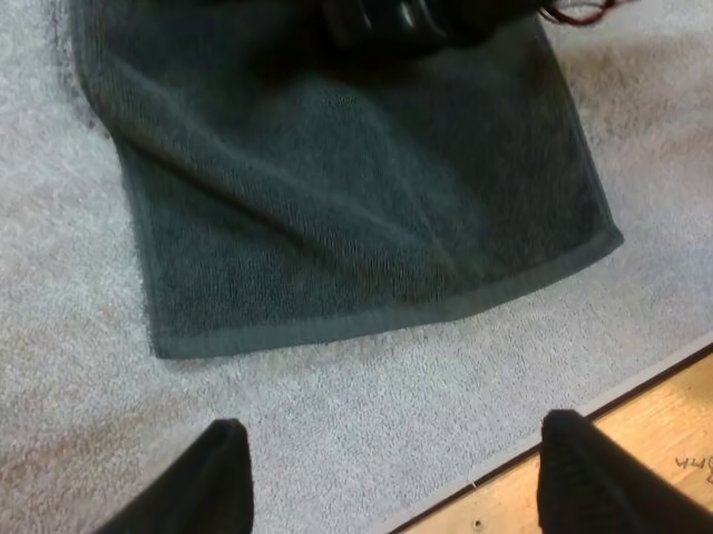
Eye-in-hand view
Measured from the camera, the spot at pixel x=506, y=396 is 380 mm away.
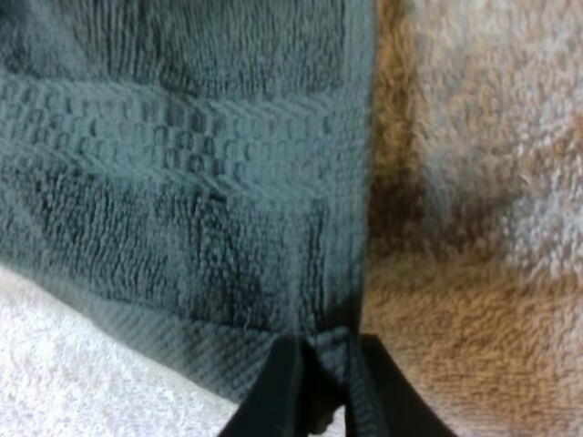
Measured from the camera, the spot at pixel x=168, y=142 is 143 mm away.
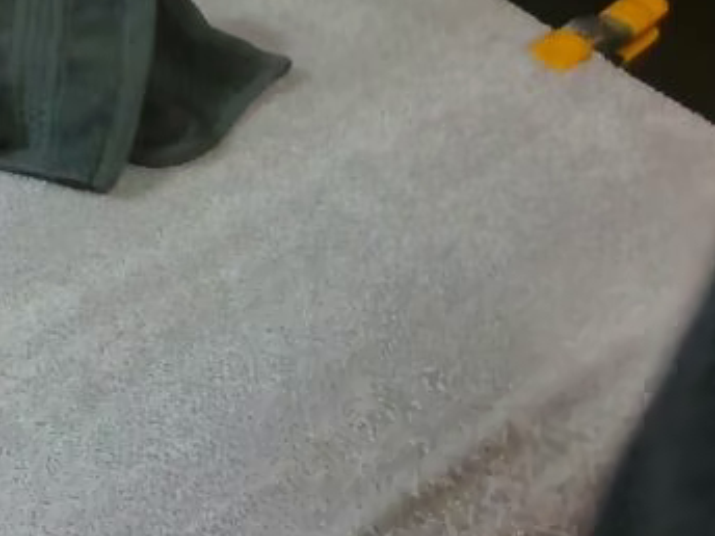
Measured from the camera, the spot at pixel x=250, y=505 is 482 mm away.
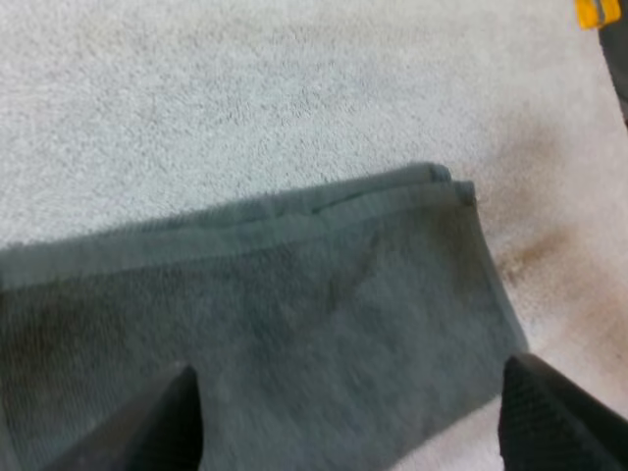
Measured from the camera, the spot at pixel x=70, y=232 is 226 mm away.
